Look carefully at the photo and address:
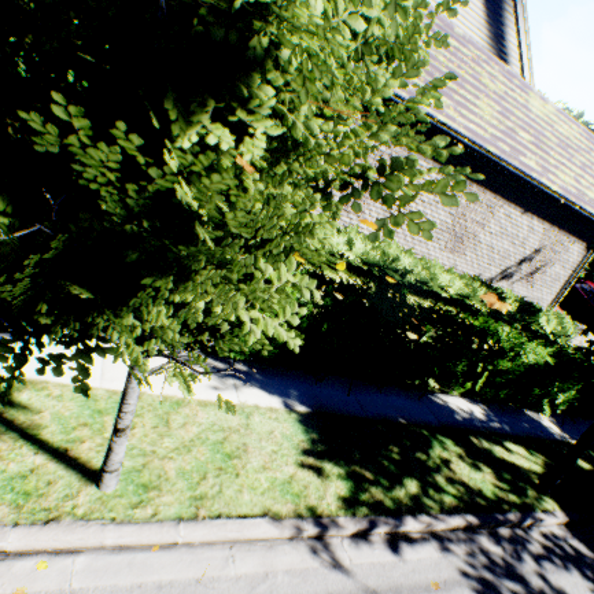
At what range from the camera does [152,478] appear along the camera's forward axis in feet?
15.0

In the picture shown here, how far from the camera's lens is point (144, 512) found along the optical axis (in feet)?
13.7

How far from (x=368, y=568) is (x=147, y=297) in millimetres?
4030

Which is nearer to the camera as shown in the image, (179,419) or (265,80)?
(265,80)

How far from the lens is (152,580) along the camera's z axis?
3.72 m

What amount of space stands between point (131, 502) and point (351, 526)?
2440 mm

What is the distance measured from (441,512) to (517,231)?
30.9ft

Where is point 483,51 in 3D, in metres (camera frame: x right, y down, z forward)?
(5.17, -6.62, 12.43)

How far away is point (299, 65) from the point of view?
6.92ft

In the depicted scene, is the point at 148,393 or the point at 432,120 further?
the point at 432,120

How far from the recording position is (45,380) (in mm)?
5333

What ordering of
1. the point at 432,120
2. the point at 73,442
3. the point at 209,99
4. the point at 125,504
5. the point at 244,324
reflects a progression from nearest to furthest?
1. the point at 209,99
2. the point at 244,324
3. the point at 125,504
4. the point at 73,442
5. the point at 432,120

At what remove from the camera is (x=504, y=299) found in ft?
41.0

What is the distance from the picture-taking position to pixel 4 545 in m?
3.55

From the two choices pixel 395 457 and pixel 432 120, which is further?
pixel 432 120

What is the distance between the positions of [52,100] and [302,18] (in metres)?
2.06

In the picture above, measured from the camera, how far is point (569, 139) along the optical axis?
44.4 ft

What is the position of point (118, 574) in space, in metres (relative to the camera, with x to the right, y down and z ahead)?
(-1.52, 2.39, 3.68)

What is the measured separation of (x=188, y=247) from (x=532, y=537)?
267 inches

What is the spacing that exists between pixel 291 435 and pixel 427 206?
756 cm

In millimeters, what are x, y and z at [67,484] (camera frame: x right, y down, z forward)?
(-2124, 1785, 4181)

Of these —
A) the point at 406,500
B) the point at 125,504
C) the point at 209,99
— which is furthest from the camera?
the point at 406,500

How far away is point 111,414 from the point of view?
204 inches
